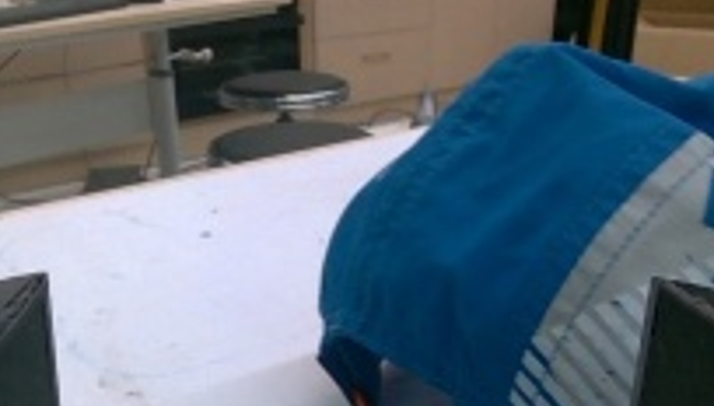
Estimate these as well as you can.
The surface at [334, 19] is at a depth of 3.10 meters.
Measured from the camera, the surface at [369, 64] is 3.26 meters away.
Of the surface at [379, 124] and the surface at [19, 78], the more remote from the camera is the surface at [379, 124].
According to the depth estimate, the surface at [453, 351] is 0.16 meters from the camera.
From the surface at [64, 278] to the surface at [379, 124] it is 2.97 meters.
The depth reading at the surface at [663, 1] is 2.23 meters.
